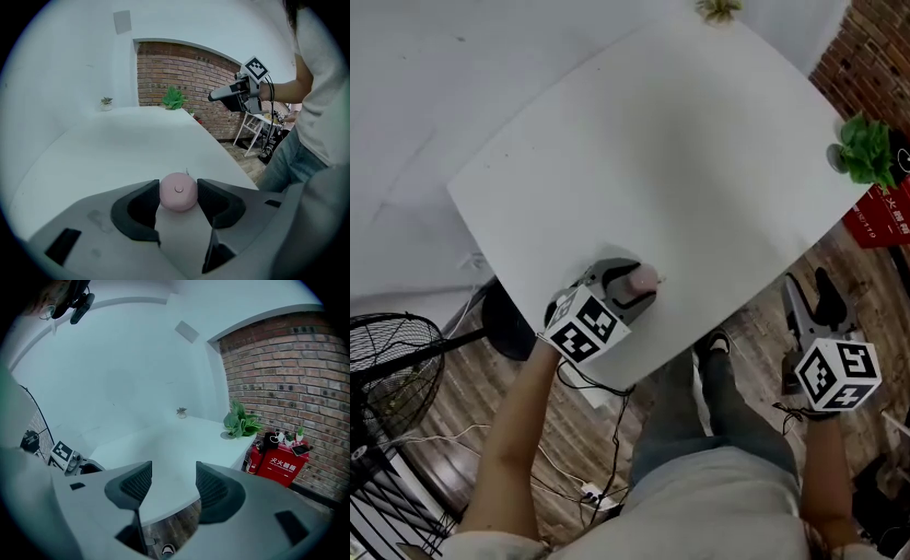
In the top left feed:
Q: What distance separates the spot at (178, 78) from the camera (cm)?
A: I'd say 86.0cm.
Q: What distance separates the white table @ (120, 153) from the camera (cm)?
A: I'd say 15.3cm.
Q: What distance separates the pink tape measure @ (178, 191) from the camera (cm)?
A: I'd say 8.3cm.
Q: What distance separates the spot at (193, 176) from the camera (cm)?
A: I'd say 12.8cm.
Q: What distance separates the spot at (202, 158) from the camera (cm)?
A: I'd say 16.3cm.
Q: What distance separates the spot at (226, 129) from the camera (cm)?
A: I'd say 145.4cm.
